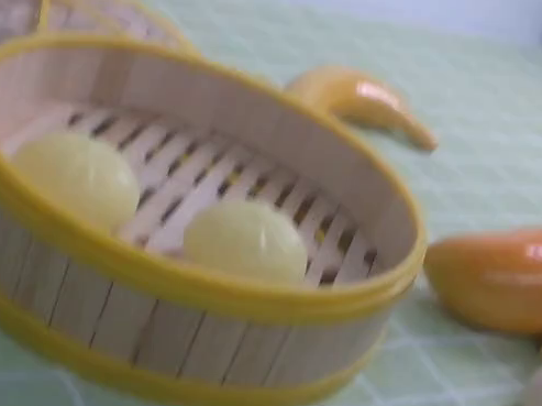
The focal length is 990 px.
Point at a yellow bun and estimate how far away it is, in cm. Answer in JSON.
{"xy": [70, 167], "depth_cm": 40.8}
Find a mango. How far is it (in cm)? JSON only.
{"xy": [510, 277], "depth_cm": 52.4}
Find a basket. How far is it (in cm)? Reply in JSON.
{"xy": [197, 338], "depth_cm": 37.5}
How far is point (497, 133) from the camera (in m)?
0.86
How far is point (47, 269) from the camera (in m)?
0.38
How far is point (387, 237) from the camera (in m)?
0.49
